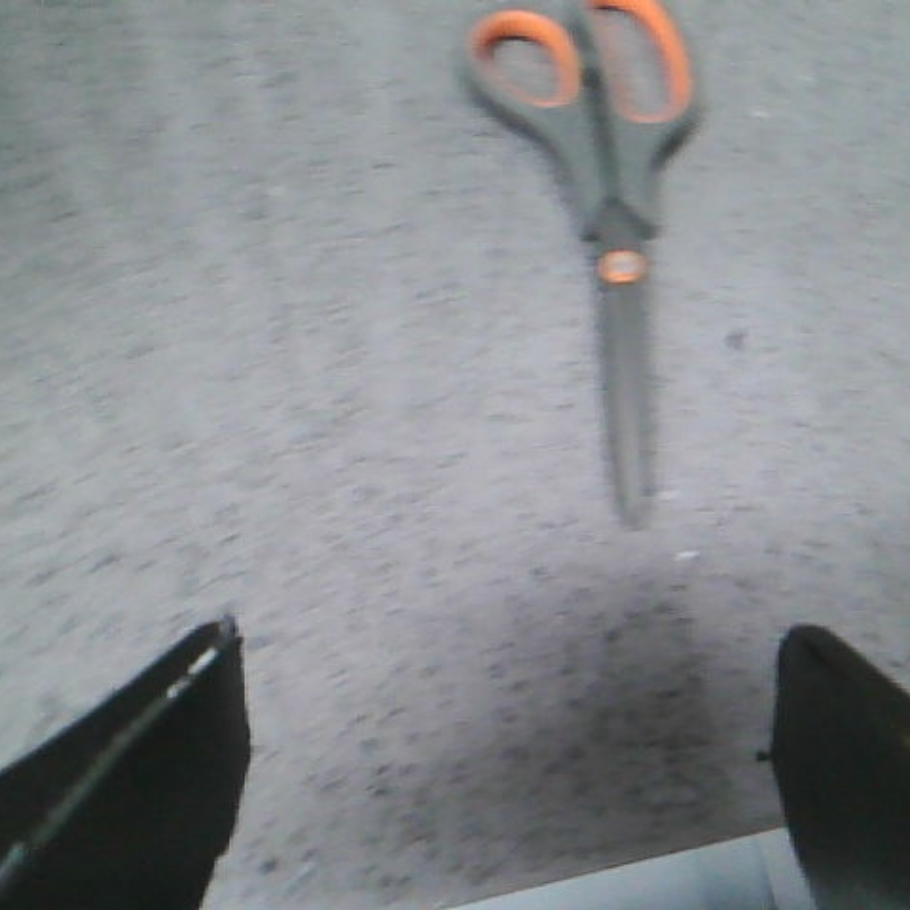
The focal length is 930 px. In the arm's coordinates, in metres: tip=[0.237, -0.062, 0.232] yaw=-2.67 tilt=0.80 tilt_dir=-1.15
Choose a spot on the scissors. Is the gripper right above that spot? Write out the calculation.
Scissors: at (611, 211)
Where the gripper would land: (507, 778)
Offset right in the picture ~ 0.037 m
Offset up in the picture ~ 0.165 m
Picture right, in the arm's axes = (cos(yaw), sin(yaw)) = (cos(-2.67), sin(-2.67)) = (-0.891, -0.454)
Picture up, in the arm's axes = (-sin(yaw), cos(yaw)) = (0.454, -0.891)
Move = offset right * picture right + offset up * picture up = 0.037 * (-0.891, -0.454) + 0.165 * (0.454, -0.891) = (0.042, -0.164) m
New position = tip + move = (0.237, -0.062) + (0.042, -0.164) = (0.279, -0.226) m
Distance to move = sqrt(0.042**2 + (-0.164)**2) = 0.169 m
Lined up (within 0.02 m)? 0.169 >= 0.02, so no
